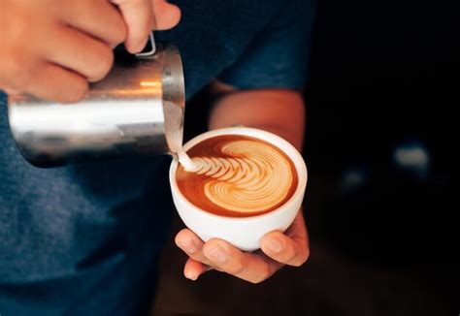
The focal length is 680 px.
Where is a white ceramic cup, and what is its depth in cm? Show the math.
Position in the image: (241, 225)
Edges: (186, 225), (306, 169)
Span in the image = sqrt((306 - 186)^2 + (225 - 169)^2) = 132 px
Physical span: about 9.6 cm
Distance = focal length * physical span / span in the image = 680 * 9.6 / 132 = 49.5 cm
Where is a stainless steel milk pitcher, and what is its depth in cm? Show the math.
Position in the image: (107, 114)
Edges: (16, 142), (182, 91)
Span in the image = sqrt((182 - 16)^2 + (142 - 91)^2) = 174 px
Physical span: about 11.5 cm
Distance = focal length * physical span / span in the image = 680 * 11.5 / 174 = 44.9 cm
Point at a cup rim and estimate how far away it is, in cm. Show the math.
Position in the image: (258, 136)
Edges: (170, 170), (306, 167)
Span in the image = sqrt((306 - 170)^2 + (170 - 167)^2) = 136 px
Physical span: about 11.2 cm
Distance = focal length * physical span / span in the image = 680 * 11.2 / 136 = 56.0 cm
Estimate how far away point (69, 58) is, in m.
0.39
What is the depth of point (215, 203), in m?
0.51
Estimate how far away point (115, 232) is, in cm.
61.6
